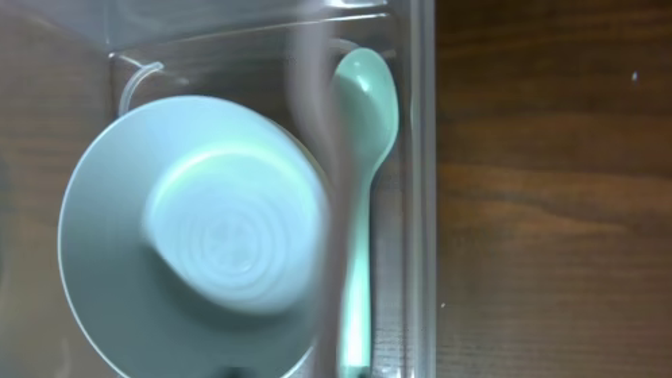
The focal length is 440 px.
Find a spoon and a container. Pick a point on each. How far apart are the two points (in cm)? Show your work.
Spoon: pixel (365, 87), depth: about 19.5 cm
Container: pixel (16, 68), depth: about 25.9 cm
Gap across the image: about 20.0 cm
Depth gap = 25.9 - 19.5 = 6.4 cm
Straight-line distance = sqrt(gap across the image^2 + depth gap^2) = sqrt(20.0^2 + 6.4^2) = 21.0 cm
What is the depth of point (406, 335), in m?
0.21
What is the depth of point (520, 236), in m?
0.19
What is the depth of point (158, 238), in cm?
21.5
